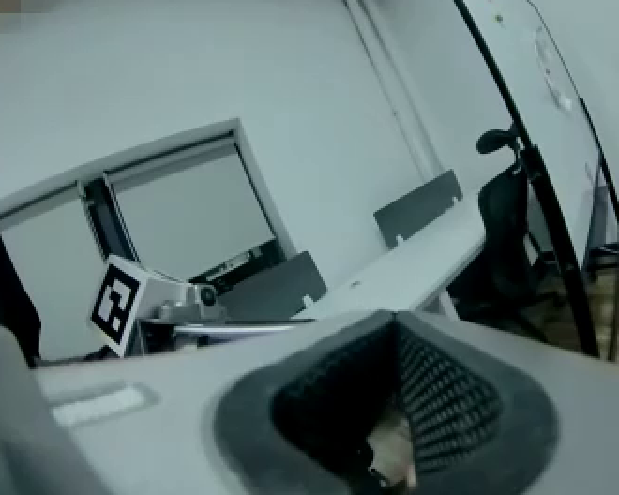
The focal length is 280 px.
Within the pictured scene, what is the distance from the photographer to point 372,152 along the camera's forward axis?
1763 millimetres

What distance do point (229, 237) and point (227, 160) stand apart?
0.420m

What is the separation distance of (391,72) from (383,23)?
1.529ft

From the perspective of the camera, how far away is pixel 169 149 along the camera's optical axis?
145.6cm

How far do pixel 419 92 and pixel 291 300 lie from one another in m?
1.781

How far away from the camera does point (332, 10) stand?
1689 millimetres

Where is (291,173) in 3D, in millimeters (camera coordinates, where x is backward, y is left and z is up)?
(-1572, 108, 402)

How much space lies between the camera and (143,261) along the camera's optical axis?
144.6cm

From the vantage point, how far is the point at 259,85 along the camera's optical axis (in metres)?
1.509

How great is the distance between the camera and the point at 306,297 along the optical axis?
1488 millimetres

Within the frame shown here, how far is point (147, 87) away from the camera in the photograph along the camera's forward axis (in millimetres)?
1306

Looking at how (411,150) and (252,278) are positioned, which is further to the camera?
(411,150)

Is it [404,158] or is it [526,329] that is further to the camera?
[404,158]

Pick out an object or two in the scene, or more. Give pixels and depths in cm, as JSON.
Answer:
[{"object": "whiteboard", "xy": [526, 59], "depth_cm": 48.2}]

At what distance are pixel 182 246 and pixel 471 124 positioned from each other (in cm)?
202.4

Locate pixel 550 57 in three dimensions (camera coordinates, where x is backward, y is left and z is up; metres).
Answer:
(-0.658, -0.898, 0.701)

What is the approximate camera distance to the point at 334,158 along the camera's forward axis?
1.667 m
